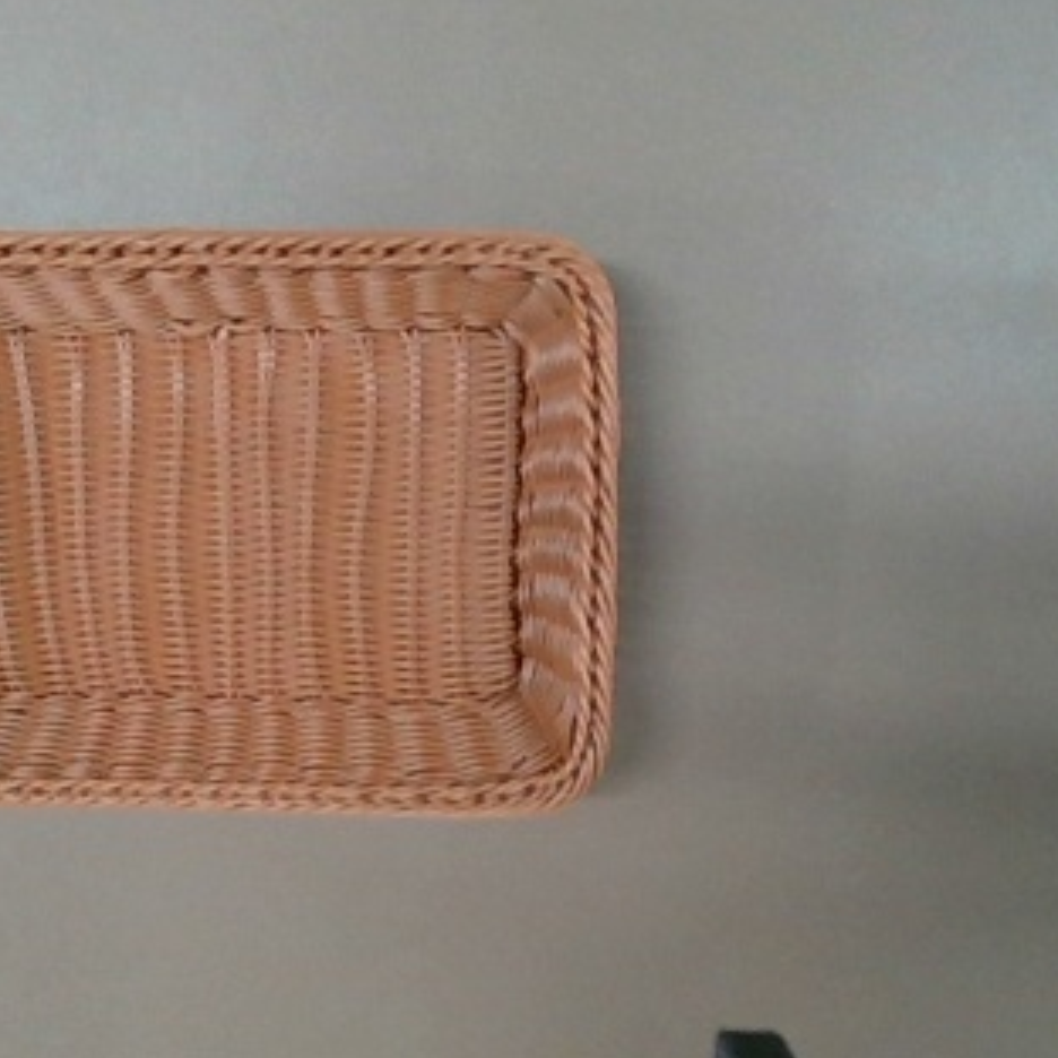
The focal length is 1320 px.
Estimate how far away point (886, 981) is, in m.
0.644
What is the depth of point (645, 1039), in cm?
65.4
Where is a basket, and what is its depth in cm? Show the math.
Location: (191, 520)
Endpoints: (199, 806), (205, 236)
Span in the image = √((205 - 199)² + (806 - 236)²) = 570 px
Actual span ≈ 24.3 cm
Distance = focal length × actual span / span in the image = 1320 × 24.3 / 570 = 56.3 cm
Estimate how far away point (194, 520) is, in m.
0.615
